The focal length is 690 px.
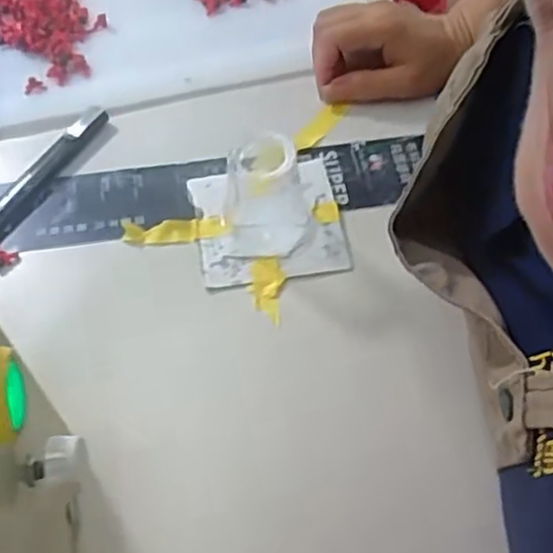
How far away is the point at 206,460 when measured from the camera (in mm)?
360

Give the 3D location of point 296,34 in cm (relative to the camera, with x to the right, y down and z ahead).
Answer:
(1.6, -19.1, 54.6)

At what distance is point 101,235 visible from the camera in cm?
44.3

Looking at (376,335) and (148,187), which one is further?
(148,187)

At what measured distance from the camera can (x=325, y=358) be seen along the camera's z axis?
39.5 cm

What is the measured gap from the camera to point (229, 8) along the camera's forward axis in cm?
56.2

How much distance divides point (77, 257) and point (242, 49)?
0.21 metres

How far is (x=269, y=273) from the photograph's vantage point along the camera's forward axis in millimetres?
424

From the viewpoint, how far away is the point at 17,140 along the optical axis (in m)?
0.49

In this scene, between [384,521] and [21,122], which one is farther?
[21,122]

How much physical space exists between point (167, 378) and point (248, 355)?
0.158ft

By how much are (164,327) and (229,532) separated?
0.12m

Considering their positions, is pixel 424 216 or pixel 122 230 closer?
pixel 424 216

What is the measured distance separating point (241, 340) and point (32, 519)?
14.5 cm

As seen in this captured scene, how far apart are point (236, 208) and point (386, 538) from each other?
0.721ft

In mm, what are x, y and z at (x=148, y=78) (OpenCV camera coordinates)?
(-96, -148, 516)

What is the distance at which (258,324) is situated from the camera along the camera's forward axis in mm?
408

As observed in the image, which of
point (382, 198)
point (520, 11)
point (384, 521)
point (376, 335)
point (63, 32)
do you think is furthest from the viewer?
point (63, 32)

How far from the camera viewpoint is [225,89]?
20.40 inches

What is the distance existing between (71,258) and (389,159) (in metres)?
0.22

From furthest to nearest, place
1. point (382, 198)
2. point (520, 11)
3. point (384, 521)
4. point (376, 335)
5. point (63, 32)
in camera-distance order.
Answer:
point (63, 32), point (382, 198), point (376, 335), point (384, 521), point (520, 11)

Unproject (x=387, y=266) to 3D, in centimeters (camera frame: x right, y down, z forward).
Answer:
(6.8, -0.6, 42.8)

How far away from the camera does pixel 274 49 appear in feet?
1.75
